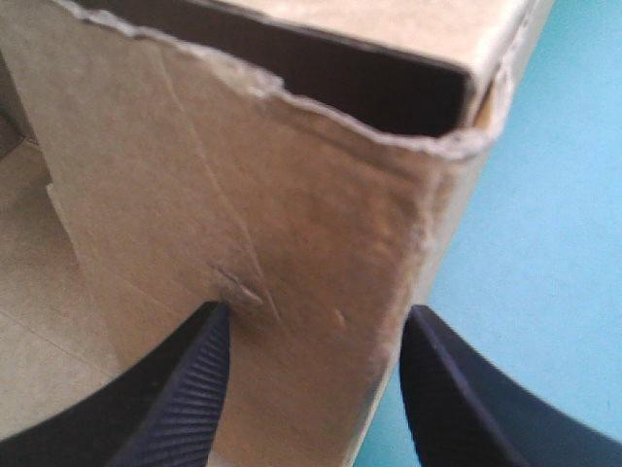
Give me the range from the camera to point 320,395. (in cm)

12.8 cm.

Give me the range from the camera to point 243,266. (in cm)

11.0 cm.

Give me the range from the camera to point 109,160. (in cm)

11.4 cm.

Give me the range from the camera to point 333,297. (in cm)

9.9 cm.

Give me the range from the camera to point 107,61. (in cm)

9.3 cm.

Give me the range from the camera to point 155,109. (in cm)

9.4 cm.

